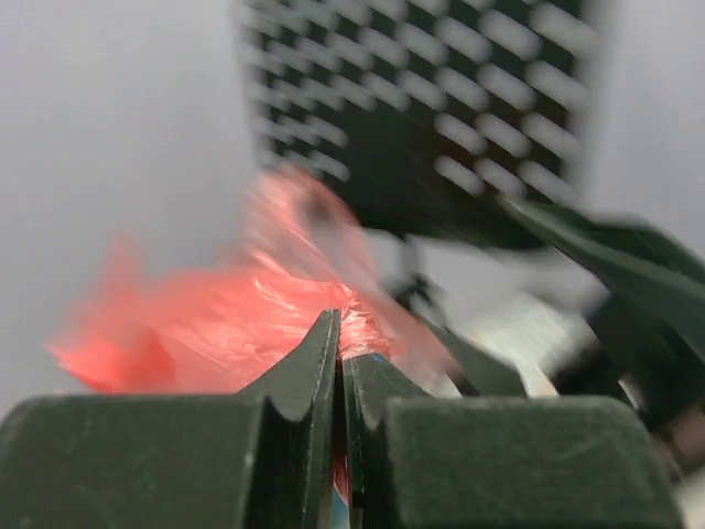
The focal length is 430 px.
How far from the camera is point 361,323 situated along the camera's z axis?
13.0 centimetres

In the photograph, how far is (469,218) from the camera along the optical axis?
0.453m

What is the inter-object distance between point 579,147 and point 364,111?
22.2 cm

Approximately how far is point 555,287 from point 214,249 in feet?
2.648

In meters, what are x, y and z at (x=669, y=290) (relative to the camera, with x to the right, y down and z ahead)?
(0.128, 0.009, 0.168)

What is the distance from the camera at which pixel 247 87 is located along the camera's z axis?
603mm

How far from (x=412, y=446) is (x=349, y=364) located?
6.5 cm

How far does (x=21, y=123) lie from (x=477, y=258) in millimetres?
849

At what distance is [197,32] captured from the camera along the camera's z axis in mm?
547

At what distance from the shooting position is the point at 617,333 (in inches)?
8.02

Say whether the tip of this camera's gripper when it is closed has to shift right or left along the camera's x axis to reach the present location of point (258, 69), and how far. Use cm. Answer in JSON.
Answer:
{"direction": "left", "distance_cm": 10.6}

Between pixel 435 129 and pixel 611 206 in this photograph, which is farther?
pixel 611 206

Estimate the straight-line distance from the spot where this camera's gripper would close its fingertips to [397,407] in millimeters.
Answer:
116

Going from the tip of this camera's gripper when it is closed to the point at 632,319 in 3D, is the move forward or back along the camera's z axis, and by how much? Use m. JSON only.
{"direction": "forward", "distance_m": 0.045}

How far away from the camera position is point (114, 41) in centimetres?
50.6

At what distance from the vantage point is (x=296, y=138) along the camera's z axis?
0.544 m

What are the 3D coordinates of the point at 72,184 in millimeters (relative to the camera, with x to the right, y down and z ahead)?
(-333, -103, 525)

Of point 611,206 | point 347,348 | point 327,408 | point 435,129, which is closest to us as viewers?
point 327,408

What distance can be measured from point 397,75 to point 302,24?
130 mm

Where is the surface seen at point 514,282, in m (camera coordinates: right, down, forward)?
(0.433, 0.036, 1.092)

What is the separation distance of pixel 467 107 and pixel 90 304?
52.7 cm

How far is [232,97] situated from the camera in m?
0.598

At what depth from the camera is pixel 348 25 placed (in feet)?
1.476

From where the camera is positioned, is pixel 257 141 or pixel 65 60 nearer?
pixel 65 60

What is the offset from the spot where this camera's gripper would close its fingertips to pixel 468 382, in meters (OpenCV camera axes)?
(0.072, 0.046, 0.093)

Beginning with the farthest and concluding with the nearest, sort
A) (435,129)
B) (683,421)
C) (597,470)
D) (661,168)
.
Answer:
(661,168) → (435,129) → (683,421) → (597,470)

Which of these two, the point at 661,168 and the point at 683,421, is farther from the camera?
the point at 661,168
